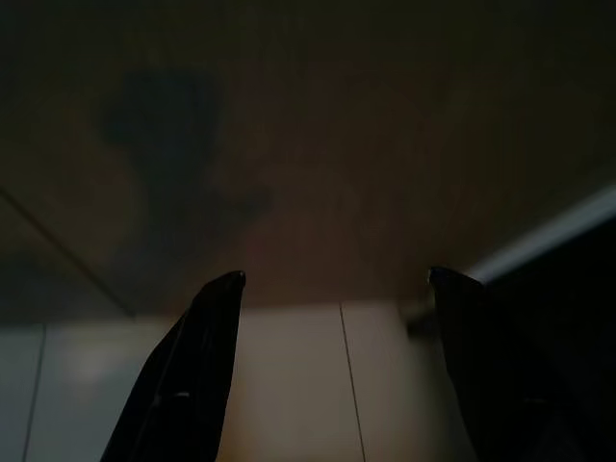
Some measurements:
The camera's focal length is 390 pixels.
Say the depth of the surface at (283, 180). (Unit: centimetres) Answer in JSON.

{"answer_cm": 35.4}

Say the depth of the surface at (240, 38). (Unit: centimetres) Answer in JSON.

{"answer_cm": 21.4}

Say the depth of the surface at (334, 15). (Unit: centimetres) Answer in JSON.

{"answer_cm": 20.8}

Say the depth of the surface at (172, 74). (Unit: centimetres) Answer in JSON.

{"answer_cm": 23.1}

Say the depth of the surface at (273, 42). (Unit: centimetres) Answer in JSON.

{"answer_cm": 21.9}

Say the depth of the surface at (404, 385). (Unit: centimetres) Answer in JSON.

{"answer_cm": 80.9}

